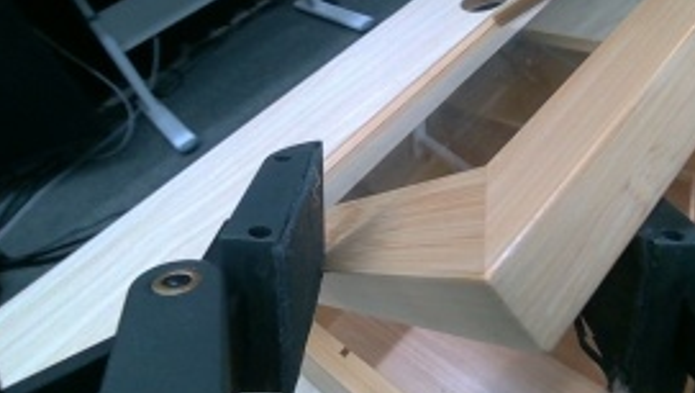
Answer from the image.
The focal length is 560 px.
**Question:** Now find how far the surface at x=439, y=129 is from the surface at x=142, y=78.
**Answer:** Around 2.014 m

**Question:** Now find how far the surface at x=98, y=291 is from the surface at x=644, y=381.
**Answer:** Around 0.409 m

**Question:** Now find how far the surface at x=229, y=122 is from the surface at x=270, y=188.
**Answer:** Around 1.806 m

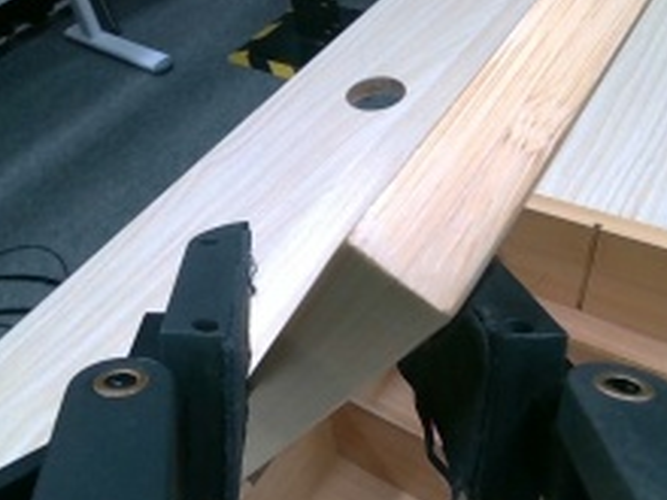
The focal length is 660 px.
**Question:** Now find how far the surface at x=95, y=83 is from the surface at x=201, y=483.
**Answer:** Around 2.049 m

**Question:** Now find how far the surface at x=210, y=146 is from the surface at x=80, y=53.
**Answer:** Around 0.790 m

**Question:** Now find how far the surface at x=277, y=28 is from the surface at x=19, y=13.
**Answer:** Around 0.967 m

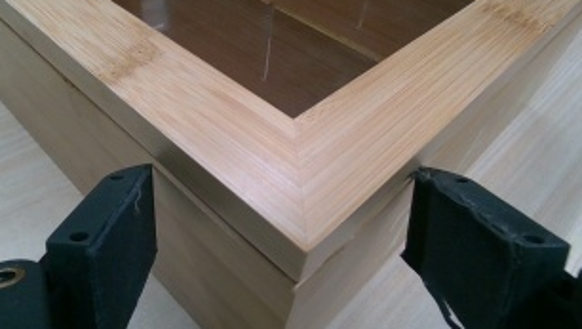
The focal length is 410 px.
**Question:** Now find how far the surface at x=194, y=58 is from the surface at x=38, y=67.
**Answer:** Around 0.058 m

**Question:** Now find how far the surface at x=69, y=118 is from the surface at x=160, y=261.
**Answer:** Around 0.054 m

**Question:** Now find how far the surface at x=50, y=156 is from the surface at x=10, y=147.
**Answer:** Around 0.024 m

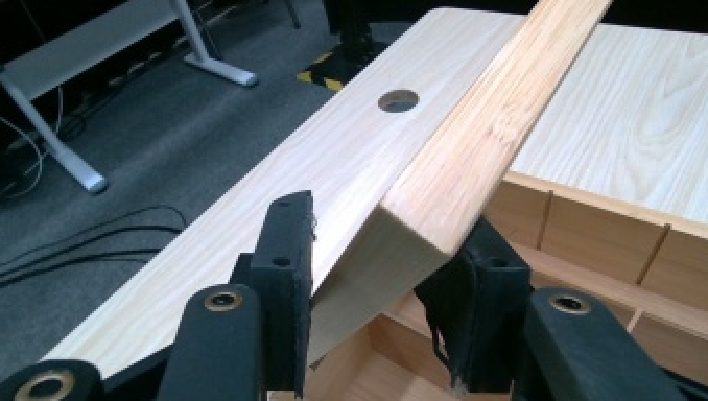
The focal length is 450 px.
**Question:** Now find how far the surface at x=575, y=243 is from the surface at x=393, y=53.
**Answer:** Around 0.412 m

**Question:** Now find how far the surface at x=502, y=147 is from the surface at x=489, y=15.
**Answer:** Around 0.691 m

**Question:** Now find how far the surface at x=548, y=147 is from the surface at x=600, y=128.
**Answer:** Around 0.060 m

